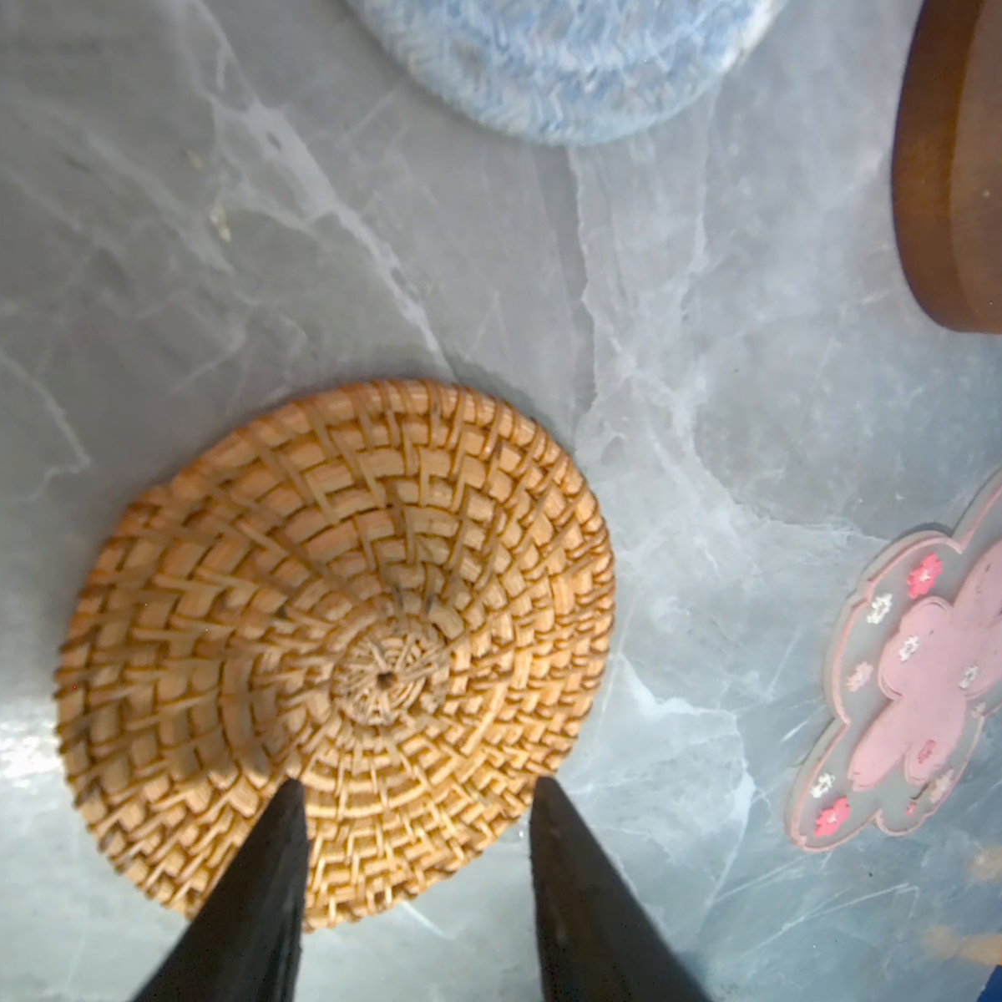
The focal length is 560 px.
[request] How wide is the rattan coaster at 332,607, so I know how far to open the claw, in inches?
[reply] About 4.2 inches.
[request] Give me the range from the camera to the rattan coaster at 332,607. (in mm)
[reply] 98 millimetres or so.
